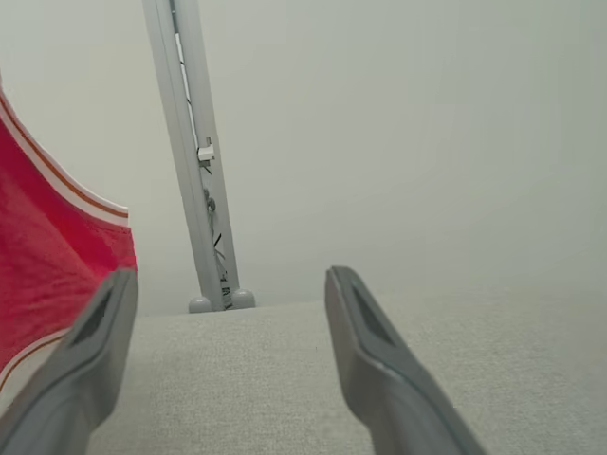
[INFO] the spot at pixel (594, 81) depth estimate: 709 mm.
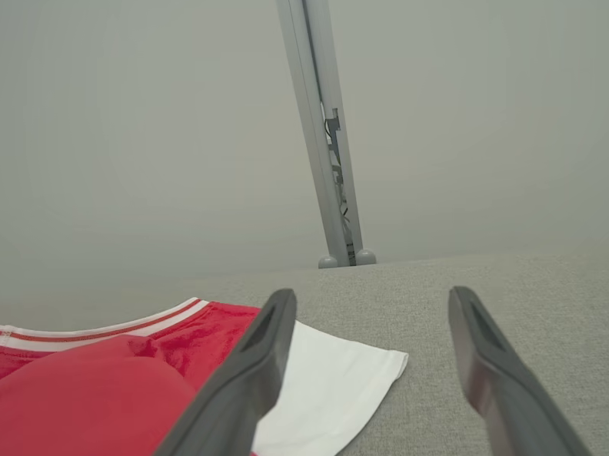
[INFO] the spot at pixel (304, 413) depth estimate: 219 mm.
